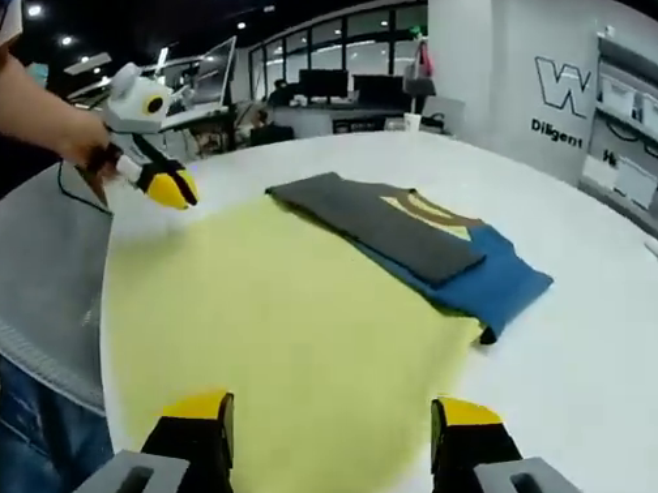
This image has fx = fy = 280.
How far does the camera sit from the yellow sheet seen at [287, 351]? (Unit: inches) -> Roughly 7.0 inches
How far does the camera sit from the point at [389, 128]? (Unit: inches) -> Roughly 88.6 inches
How far does the camera sit from the point at [295, 416]? (Unit: inches) -> Roughly 5.4 inches
How far does the camera sit from the point at [511, 144]? (Unit: inches) -> Roughly 81.7 inches
How far does the camera sit from the point at [320, 209]? (Unit: inches) -> Roughly 13.9 inches
How far does the camera sit from the point at [103, 153]? (Unit: inches) -> Roughly 9.5 inches
Distance of the point at [511, 144] relative to the yellow sheet seen at [287, 351]? (Unit: inches) -> Roughly 109.9 inches
how far away is the point at [221, 428] from the camera in this shot
(Unit: inches) -> Roughly 2.9 inches
